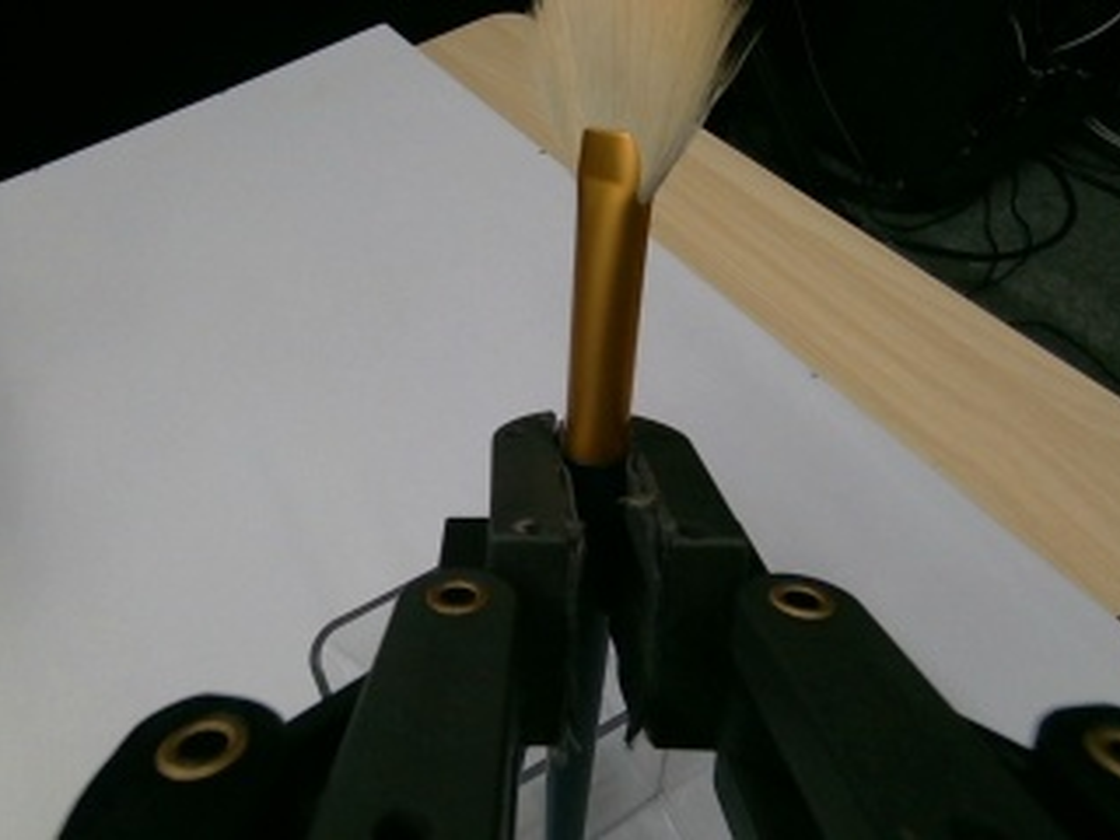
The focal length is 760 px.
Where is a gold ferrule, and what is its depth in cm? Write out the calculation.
Position in the image: (614, 225)
Edge pixels: (600, 464), (617, 136)
Apparent span = sqrt((617 - 600)^2 + (464 - 136)^2) = 328 px
Real span ≈ 3.8 cm
Distance from the camera = focal length * real span / apparent span = 760 * 3.8 / 328 = 8.8 cm
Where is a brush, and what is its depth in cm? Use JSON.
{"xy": [638, 61], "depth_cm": 7.5}
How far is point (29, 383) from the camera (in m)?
0.36
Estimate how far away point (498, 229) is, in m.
0.38
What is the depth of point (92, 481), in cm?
32.0
